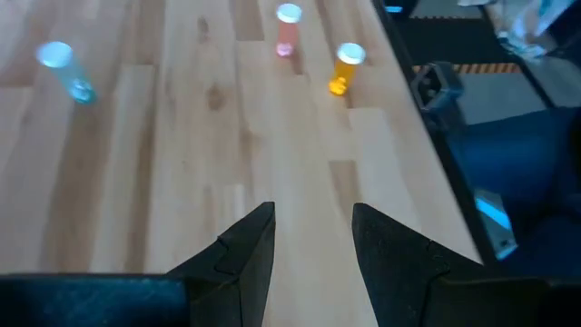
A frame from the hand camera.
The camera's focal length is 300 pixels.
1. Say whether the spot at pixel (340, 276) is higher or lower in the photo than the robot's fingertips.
Lower.
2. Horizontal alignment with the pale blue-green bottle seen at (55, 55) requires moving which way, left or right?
Left.
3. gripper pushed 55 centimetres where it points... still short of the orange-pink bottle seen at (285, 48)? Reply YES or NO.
NO.
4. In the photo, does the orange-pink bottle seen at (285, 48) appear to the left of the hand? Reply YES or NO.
YES.
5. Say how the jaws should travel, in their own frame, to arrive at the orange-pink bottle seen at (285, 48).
Left by 20 millimetres, up by 69 millimetres and forward by 317 millimetres.
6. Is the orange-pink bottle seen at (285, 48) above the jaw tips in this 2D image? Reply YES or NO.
YES.
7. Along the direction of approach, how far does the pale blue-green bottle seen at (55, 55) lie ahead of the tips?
Approx. 191 millimetres.
